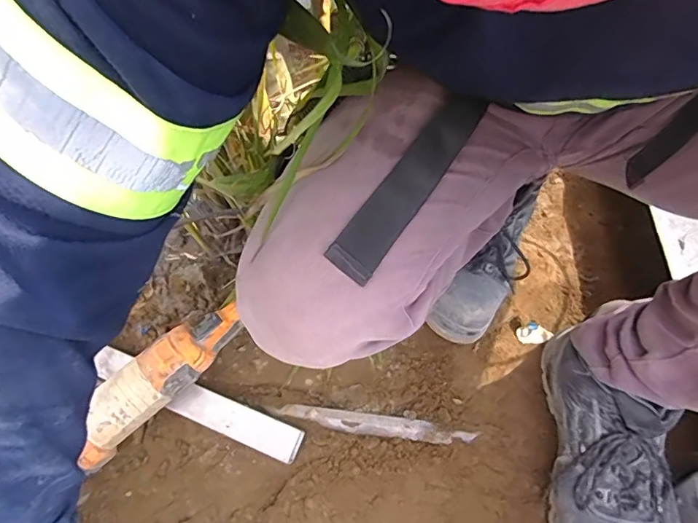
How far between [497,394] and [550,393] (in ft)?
0.200

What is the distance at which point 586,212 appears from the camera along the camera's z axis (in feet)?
2.444

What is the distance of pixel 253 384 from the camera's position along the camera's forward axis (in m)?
0.603

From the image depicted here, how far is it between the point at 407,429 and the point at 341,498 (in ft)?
0.351

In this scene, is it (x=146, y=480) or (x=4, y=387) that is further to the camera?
(x=146, y=480)

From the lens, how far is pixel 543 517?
0.493 metres

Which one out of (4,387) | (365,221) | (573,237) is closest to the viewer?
(4,387)

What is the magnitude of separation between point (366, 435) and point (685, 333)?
13.76 inches

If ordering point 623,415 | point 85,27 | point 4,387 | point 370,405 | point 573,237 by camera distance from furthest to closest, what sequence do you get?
point 573,237 > point 370,405 > point 623,415 > point 4,387 > point 85,27

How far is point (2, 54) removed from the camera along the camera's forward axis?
16.0 cm

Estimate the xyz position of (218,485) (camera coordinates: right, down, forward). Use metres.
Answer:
(-0.148, 0.255, 0.531)

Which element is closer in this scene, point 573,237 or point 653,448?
point 653,448

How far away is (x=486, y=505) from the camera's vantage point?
0.509m

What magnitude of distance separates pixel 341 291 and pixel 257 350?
1.254ft

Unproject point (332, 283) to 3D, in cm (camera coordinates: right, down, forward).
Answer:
(-1.0, 1.3, 28.0)

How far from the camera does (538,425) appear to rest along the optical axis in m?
0.552

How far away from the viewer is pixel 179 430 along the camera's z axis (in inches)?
22.84

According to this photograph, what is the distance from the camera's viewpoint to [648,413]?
1.291 feet

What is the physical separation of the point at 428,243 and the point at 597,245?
49.3 cm

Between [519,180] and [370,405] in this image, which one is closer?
[519,180]

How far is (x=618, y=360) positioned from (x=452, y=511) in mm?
244

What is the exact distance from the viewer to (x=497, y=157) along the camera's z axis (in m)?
0.382

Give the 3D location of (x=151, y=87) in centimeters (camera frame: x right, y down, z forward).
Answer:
(-6.8, -5.9, 16.0)
